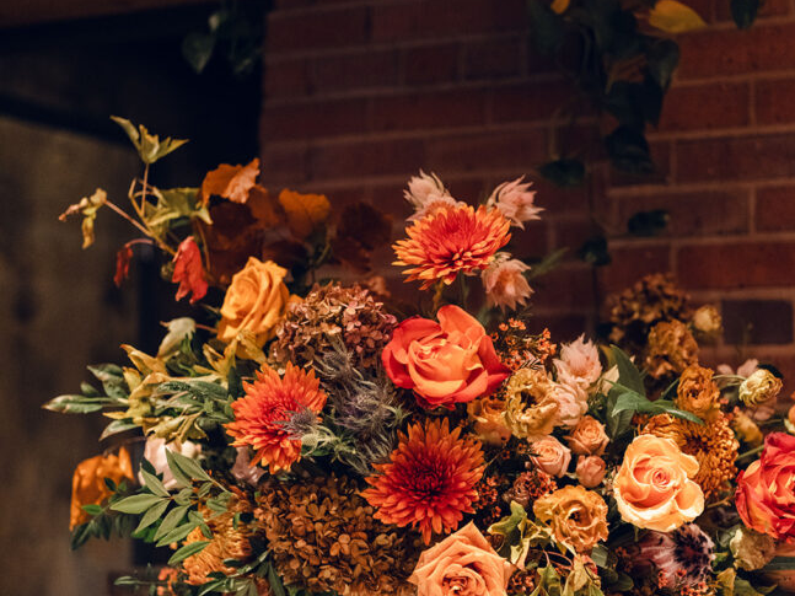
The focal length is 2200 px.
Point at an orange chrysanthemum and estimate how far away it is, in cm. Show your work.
Location: (428, 479)
Edges: (385, 522), (468, 435)
Apparent size = √((468 - 385)² + (522 - 435)²) = 120 px
True size ≈ 10.6 cm
Depth = focal length × true size / apparent size = 2200 × 10.6 / 120 = 194.3 cm
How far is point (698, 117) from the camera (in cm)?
251.5
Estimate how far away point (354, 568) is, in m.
1.95
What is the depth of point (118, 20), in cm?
303.3
